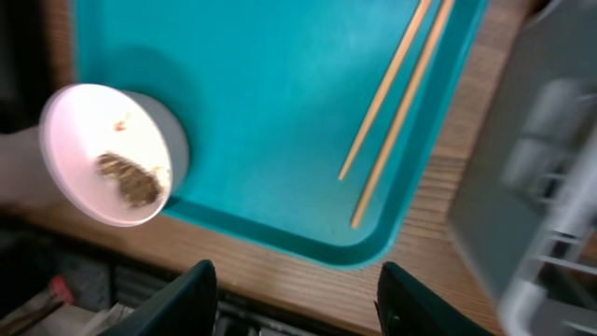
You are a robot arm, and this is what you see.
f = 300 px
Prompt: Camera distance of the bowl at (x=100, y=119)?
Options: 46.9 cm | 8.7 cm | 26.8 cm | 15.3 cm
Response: 26.8 cm

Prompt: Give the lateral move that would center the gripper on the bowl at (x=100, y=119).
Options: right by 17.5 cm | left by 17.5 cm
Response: left by 17.5 cm

